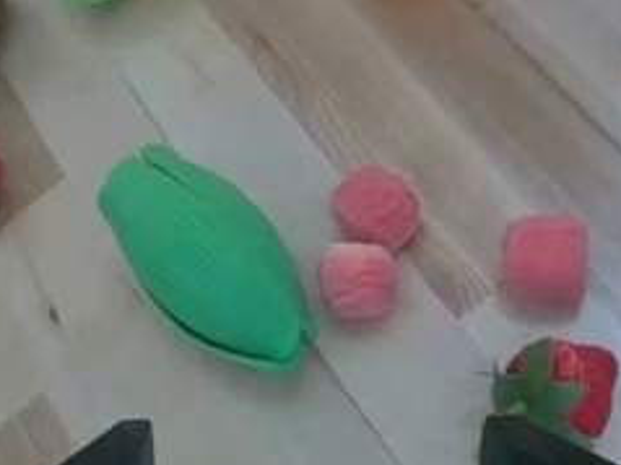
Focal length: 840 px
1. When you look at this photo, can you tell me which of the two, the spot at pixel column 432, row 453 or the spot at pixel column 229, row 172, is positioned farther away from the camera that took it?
My answer is the spot at pixel column 229, row 172.
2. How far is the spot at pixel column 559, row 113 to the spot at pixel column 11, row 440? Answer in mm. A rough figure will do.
Just about 232 mm.
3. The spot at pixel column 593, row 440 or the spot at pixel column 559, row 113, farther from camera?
The spot at pixel column 559, row 113 is deeper.
